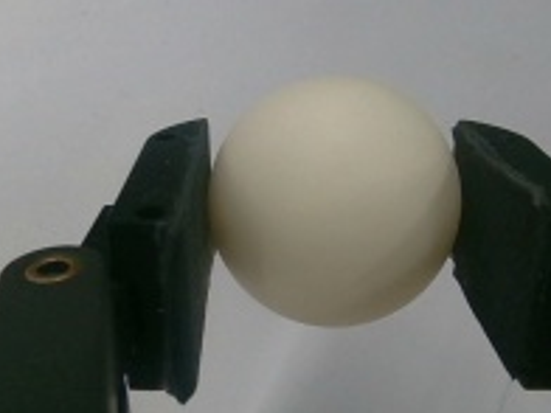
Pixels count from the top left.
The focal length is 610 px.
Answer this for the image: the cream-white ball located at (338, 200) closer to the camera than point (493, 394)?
yes
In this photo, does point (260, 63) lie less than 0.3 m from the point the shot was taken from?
yes
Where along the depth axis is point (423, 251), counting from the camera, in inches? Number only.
3.4
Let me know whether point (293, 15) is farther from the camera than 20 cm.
yes
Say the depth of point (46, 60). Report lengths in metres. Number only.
0.245
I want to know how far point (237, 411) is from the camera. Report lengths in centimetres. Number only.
17.1
